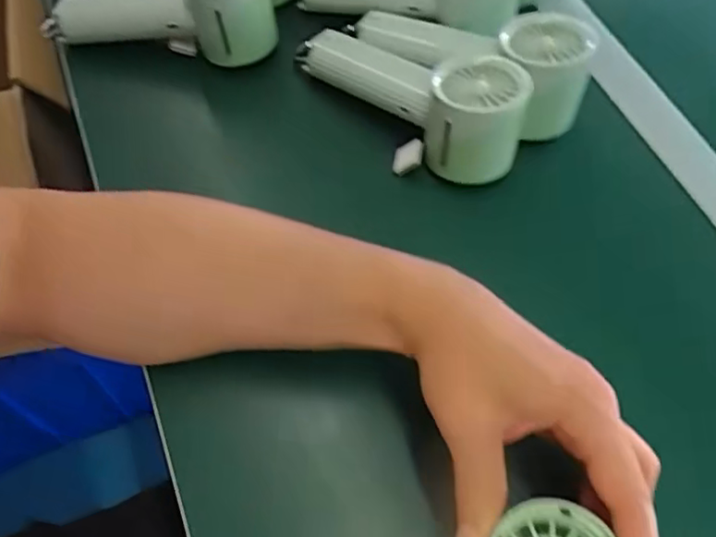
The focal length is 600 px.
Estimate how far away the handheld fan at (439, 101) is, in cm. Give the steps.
Endpoints: (297, 59), (531, 96)
Physical span ≈ 16.9 cm
Apparent span = √((531 − 297)² + (96 − 59)²) = 237 px
Distance = focal length × physical span ÷ apparent span = 600 × 16.9 ÷ 237 = 42.8 cm
